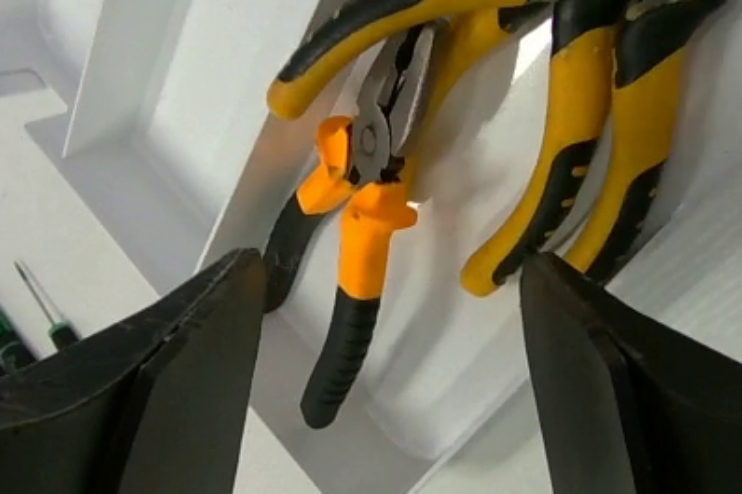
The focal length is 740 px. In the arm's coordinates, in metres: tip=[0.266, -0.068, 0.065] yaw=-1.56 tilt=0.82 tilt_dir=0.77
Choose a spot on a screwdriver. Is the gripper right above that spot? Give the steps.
Screwdriver: pixel (4, 332)
Spot straight below the gripper: (518, 192)
Error right in the image ~ -0.341 m
Error up in the image ~ -0.159 m
Image right, in the arm's axes = (cos(yaw), sin(yaw)) = (cos(-1.56), sin(-1.56)) = (0.011, -1.000)
Image up, in the arm's axes = (-sin(yaw), cos(yaw)) = (1.000, 0.011)
Move = error right * image right + error up * image up = -0.341 * (0.011, -1.000) + (-0.159) * (1.000, 0.011) = (-0.163, 0.339) m
New position = tip + move = (0.266, -0.068) + (-0.163, 0.339) = (0.103, 0.271) m
Length of the move = sqrt((-0.163)**2 + 0.339**2) = 0.376 m
Lined up (within 0.02 m)? 0.376 >= 0.02, so no
